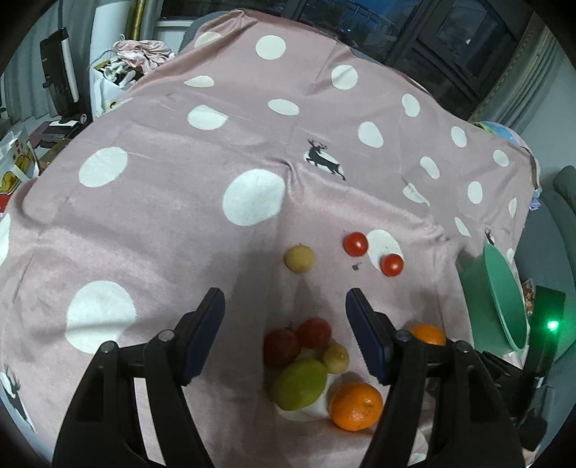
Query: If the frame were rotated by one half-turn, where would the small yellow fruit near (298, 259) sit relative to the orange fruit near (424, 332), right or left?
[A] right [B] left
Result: A
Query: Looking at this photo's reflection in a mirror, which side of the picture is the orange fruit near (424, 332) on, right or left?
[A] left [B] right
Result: A
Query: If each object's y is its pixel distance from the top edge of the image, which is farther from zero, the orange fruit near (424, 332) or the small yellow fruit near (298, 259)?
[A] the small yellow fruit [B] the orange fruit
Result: B
